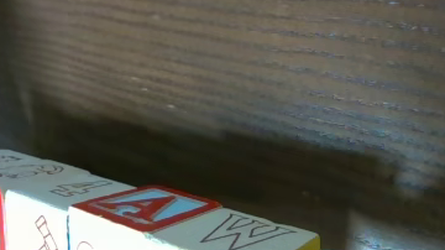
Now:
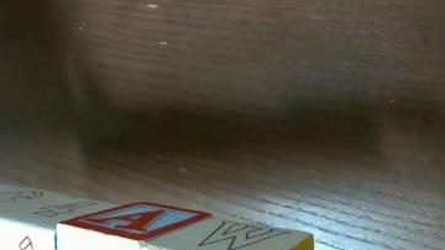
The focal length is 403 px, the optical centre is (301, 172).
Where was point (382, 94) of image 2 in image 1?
out of view
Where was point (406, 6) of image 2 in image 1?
out of view
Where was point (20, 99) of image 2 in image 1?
out of view
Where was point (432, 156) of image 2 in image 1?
out of view
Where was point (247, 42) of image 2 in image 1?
out of view
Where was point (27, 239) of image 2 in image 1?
moved
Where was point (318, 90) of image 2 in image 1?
out of view
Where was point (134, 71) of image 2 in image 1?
out of view
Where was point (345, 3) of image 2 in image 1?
out of view
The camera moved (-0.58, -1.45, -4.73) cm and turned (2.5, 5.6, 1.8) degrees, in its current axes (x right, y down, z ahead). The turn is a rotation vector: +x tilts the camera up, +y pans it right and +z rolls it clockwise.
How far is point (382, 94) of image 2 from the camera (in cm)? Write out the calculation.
Same point in image 1: out of view, so can't triangulate
Depth by eye ~ 15.4 cm
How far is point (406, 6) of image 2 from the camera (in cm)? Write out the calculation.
Same point in image 1: out of view, so can't triangulate
Depth by eye ~ 14.7 cm
